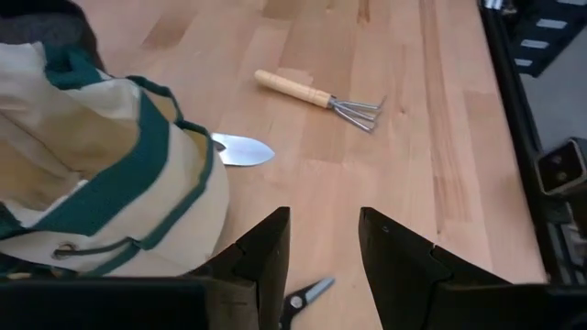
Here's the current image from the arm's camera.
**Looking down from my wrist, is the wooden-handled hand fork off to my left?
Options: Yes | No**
No

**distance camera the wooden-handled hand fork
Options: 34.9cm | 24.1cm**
34.9cm

